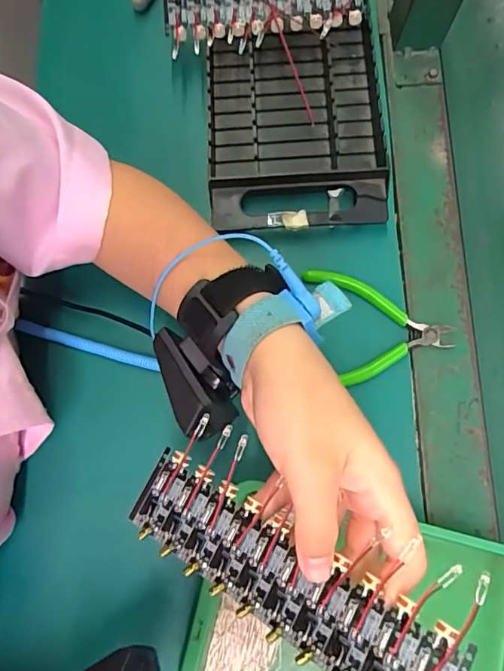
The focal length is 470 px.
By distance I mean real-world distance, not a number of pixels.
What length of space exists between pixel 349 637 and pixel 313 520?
53 mm

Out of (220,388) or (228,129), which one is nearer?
(220,388)

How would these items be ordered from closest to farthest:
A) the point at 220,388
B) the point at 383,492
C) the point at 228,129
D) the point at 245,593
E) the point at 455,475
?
the point at 383,492 < the point at 245,593 < the point at 220,388 < the point at 455,475 < the point at 228,129

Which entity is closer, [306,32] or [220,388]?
[220,388]

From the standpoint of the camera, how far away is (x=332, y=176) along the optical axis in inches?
13.88

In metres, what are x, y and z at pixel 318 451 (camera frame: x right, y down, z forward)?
(0.027, 0.047, 0.194)

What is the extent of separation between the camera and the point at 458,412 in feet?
1.130

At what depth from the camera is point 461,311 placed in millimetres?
359

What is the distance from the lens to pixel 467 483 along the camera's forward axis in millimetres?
344

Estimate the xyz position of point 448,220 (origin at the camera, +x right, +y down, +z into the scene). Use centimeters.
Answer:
(15.7, -9.2, 36.8)

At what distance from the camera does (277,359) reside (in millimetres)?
214

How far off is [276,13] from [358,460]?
35.3 centimetres

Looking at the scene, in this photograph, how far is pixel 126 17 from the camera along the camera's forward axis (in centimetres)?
43.7

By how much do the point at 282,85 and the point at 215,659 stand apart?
441mm

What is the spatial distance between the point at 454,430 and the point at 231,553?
197mm

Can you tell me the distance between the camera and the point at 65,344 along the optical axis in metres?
0.360

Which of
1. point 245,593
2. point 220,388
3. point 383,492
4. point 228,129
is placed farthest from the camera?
point 228,129

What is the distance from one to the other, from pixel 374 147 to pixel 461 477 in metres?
0.265

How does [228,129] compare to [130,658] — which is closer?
[130,658]

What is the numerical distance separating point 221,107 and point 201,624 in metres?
0.393

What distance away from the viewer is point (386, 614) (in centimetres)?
20.3

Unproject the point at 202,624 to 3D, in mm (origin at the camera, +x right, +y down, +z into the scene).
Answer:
(-31, 183, 308)

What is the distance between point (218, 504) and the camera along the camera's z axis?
0.790 ft
